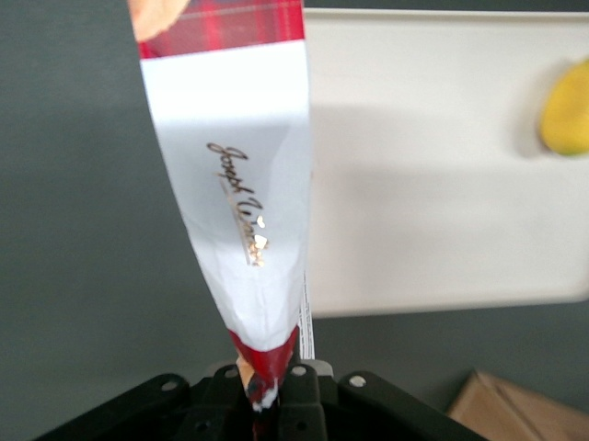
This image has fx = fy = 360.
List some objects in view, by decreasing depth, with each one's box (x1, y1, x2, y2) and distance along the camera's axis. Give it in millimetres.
- brown cardboard box: [448, 372, 589, 441]; 367 mm
- white rectangular tray: [306, 10, 589, 316]; 331 mm
- yellow lemon: [540, 59, 589, 155]; 298 mm

